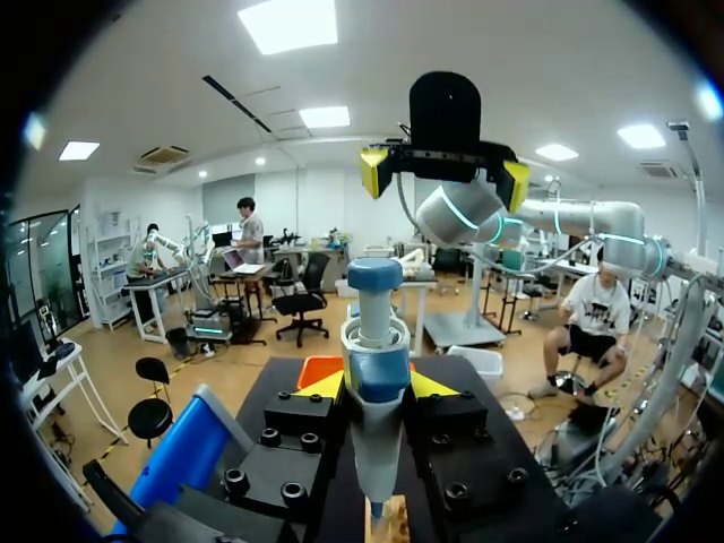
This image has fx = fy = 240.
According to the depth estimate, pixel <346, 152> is 394 cm from the camera.
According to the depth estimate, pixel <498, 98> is 177 cm from the camera.
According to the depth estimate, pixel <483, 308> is 329 cm from the camera.
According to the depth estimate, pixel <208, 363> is 184 cm from the camera.
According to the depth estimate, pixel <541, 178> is 440 cm from the camera.
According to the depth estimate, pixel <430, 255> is 485 cm from the camera.
